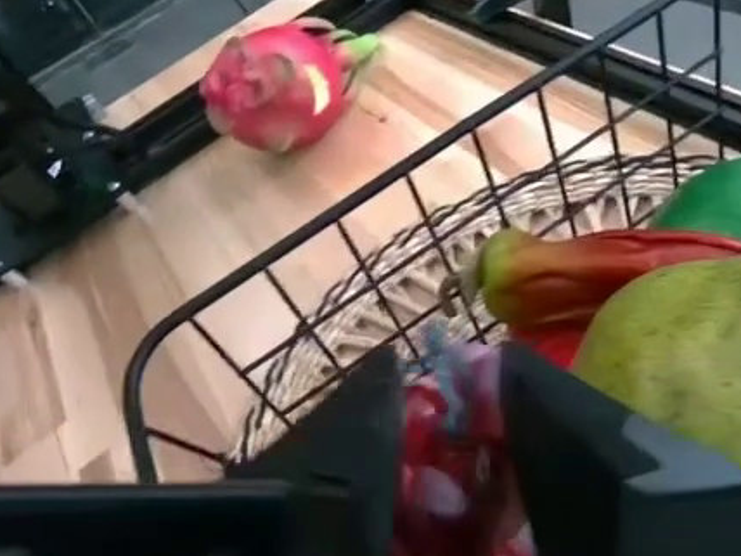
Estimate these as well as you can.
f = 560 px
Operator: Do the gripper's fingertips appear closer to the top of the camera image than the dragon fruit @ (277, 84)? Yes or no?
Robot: No.
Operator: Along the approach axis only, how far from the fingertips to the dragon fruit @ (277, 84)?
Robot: Approximately 29.4 centimetres.
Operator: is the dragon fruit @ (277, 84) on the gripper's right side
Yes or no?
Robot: No.
